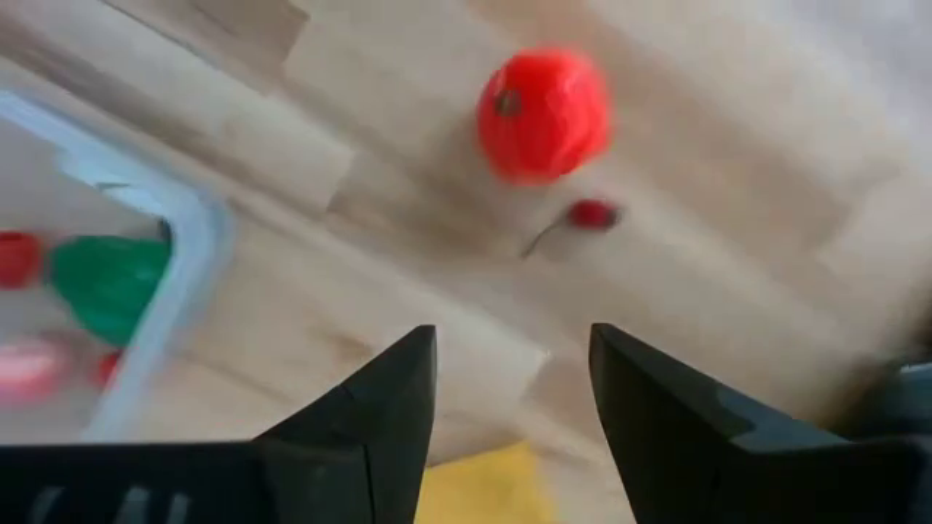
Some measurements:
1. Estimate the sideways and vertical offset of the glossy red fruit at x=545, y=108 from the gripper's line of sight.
Right by 1.8 centimetres, up by 4.8 centimetres
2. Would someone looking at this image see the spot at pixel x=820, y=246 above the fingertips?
Yes
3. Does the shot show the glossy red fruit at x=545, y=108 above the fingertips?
Yes
